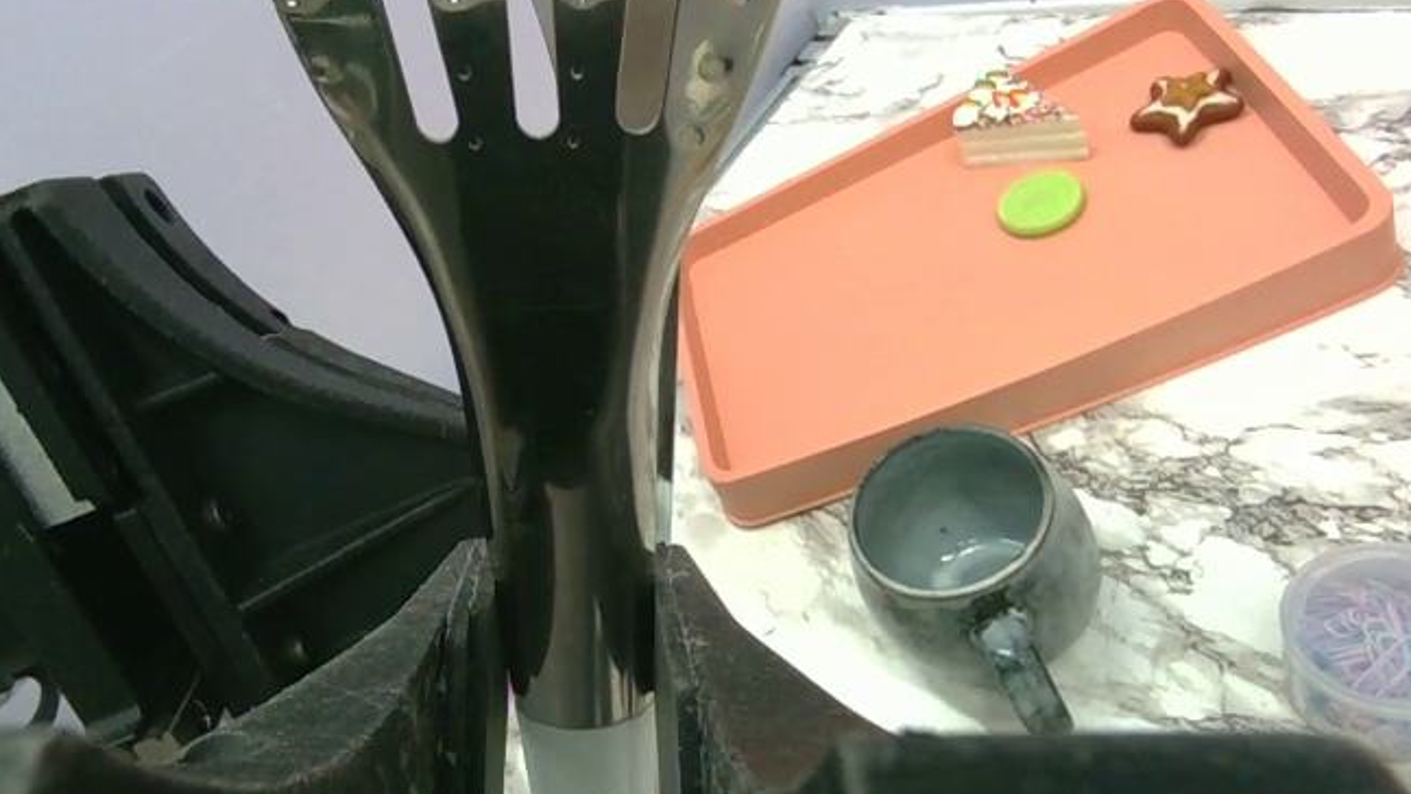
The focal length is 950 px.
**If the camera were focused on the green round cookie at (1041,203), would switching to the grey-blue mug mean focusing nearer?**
Yes.

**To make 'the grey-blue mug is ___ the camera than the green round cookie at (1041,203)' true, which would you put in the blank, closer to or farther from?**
Closer to.

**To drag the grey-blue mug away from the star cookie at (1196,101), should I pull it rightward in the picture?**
No.

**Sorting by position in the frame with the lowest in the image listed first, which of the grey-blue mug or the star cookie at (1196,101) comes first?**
The grey-blue mug.

